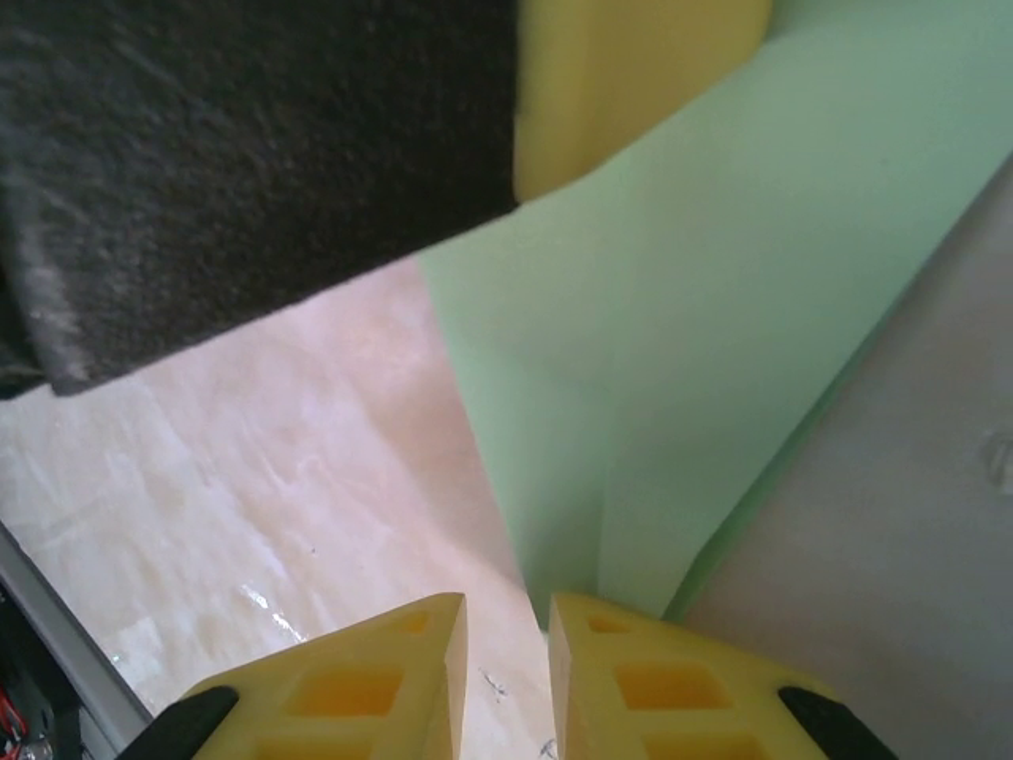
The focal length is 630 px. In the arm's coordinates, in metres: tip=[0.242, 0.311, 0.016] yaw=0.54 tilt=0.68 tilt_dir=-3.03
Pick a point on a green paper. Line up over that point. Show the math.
Green paper: pixel (649, 325)
Where the gripper would land: (541, 598)
Offset right in the image ≈ 0.018 m
Offset up in the image ≈ 0.045 m
Image right, in the arm's axes = (cos(yaw), sin(yaw)) = (cos(0.54), sin(0.54)) = (0.858, 0.514)
Image up, in the arm's axes = (-sin(yaw), cos(yaw)) = (-0.514, 0.858)
Move = offset right × image right + offset up × image up = 0.018 × (0.858, 0.514) + 0.045 × (-0.514, 0.858) = (-0.008, 0.048) m
New position = tip + move = (0.242, 0.311) + (-0.008, 0.048) = (0.234, 0.359) m
Distance to move = √((-0.008)² + 0.048²) = 0.049 m
Lined up before moving (within 0.02 m)? 0.049 ≥ 0.02, so no
